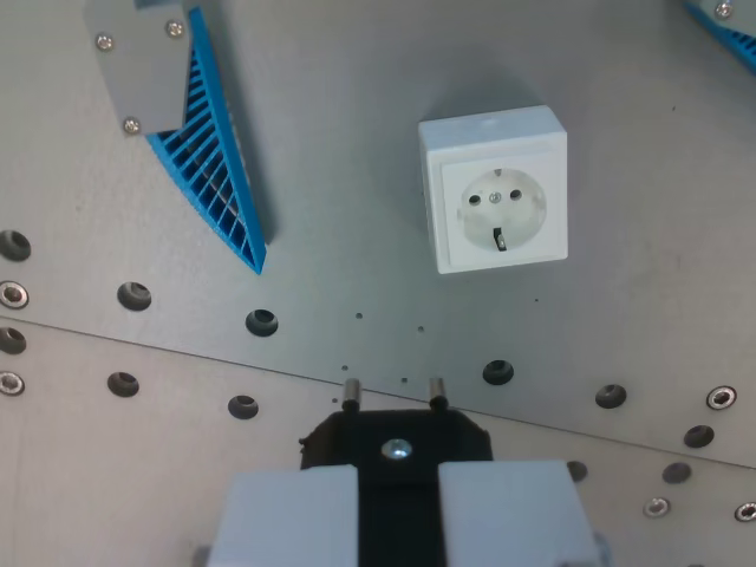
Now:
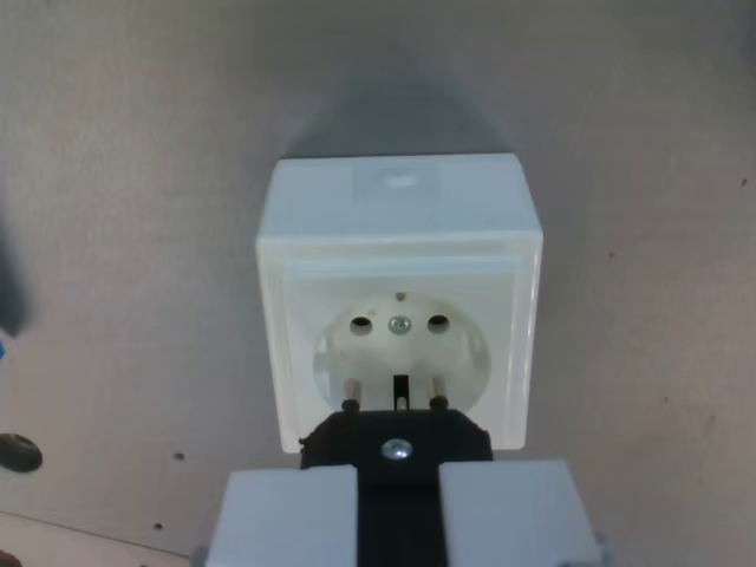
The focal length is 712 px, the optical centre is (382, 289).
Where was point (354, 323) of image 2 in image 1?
[471, 200]
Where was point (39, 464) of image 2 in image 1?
[275, 330]
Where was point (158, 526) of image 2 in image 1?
[345, 367]
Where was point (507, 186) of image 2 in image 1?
[545, 117]
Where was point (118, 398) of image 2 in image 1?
[325, 279]
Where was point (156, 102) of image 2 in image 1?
[354, 97]
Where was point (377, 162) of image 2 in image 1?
[472, 116]
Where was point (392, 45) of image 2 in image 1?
[477, 53]
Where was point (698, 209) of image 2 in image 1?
[650, 125]
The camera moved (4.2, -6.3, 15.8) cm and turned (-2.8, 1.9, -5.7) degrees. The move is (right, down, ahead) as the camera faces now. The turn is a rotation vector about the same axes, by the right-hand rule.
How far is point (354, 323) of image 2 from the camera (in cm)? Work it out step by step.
Same point in image 1: (471, 200)
Lens distortion: small
With the camera's turn undone = (471, 200) rotated by (2.8, -1.9, 5.7) degrees = (458, 173)
Shift in y = 173 - 323 = -150 px
Pixels from centre = 173 - 289 = -116 px
Depth = (focal length * move down - pixels from centre * move ahead) / shift = (712 * (-6.3) - (-116) * 15.8) / (-150) = (-4485.6 - (-1832.8)) / (-150) = -2652.8 / (-150) = 17.7 cm
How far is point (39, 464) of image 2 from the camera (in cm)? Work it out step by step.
Same point in image 1: (275, 330)
Lens distortion: small
With the camera's turn undone = (275, 330) rotated by (2.8, -1.9, 5.7) degrees = (249, 283)
Shift in x = 249 - 39 = 210 px
Pixels from centre = 249 - 382 = -133 px
Depth = (focal length * move right - pixels from centre * move ahead) / shift = (712 * 4.2 - (-133) * 15.8) / 210 = (2990.4 - (-2101.4)) / 210 = 5091.8 / 210 = 24.2 cm
